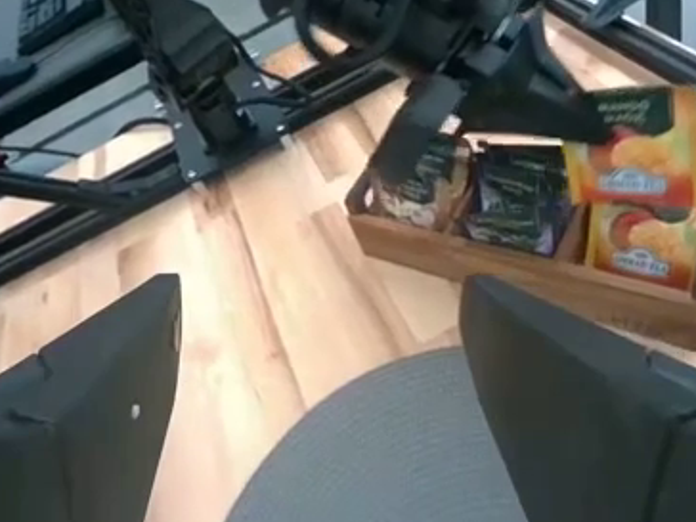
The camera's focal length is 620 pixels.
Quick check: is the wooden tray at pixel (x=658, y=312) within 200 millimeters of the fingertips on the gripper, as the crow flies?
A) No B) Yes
A
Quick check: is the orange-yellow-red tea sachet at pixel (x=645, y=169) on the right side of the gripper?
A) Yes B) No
A
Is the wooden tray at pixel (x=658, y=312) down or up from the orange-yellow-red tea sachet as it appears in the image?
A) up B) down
B
